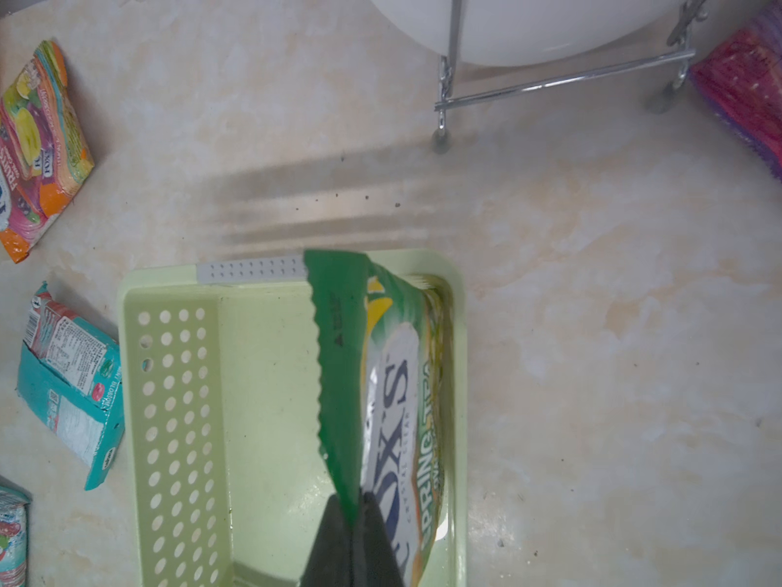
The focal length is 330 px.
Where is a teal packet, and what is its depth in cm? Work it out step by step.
Position in the image: (70, 359)
Edges: (28, 312), (119, 442)
Apparent size = sqrt((119 - 28)^2 + (442 - 312)^2) = 159 px
Physical size: about 16.2 cm
Depth = focal length * physical size / apparent size = 330 * 16.2 / 159 = 33.6 cm
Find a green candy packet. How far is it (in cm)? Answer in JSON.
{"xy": [366, 459], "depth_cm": 8.6}
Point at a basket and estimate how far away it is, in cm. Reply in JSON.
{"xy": [232, 485], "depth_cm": 30.2}
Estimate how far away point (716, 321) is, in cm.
18.0
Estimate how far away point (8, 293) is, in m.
0.399
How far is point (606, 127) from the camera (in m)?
0.190
